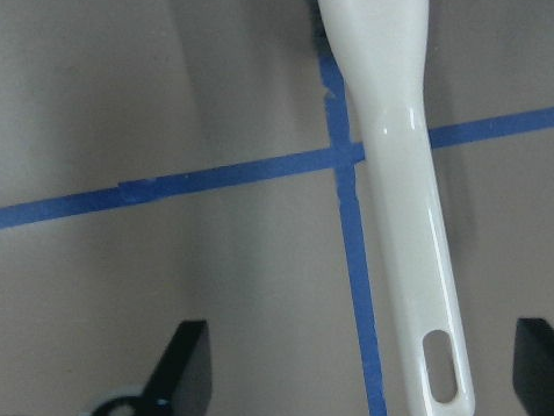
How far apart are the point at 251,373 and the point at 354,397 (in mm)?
60

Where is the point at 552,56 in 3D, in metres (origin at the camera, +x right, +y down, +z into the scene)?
(0.126, -0.070, 0.239)

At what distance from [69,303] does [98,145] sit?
82mm

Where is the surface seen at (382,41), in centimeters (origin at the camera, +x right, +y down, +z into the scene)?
(3.5, -5.6, 18.0)

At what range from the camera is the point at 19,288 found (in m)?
0.269

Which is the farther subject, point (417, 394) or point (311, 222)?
point (311, 222)

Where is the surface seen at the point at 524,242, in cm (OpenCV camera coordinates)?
(12.8, 1.8, 27.1)

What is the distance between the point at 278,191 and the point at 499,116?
0.110 meters

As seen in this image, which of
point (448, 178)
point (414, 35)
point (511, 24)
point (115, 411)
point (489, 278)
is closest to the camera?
point (115, 411)

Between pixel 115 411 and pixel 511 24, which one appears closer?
pixel 115 411

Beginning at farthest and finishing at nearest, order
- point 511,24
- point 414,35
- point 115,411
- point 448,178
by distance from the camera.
point 448,178, point 511,24, point 414,35, point 115,411

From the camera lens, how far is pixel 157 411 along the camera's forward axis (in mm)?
104

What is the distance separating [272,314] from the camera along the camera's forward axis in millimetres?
280

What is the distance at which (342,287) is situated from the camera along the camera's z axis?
27.7cm

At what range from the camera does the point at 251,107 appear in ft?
0.795

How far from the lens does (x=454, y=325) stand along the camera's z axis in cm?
21.0

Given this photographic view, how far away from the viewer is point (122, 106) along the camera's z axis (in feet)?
0.787

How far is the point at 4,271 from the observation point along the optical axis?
0.870 ft

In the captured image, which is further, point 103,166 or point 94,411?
point 103,166

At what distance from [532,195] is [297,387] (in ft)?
0.524

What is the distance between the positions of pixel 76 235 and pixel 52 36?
0.088m

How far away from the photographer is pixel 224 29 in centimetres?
23.0

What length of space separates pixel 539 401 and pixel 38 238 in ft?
0.725
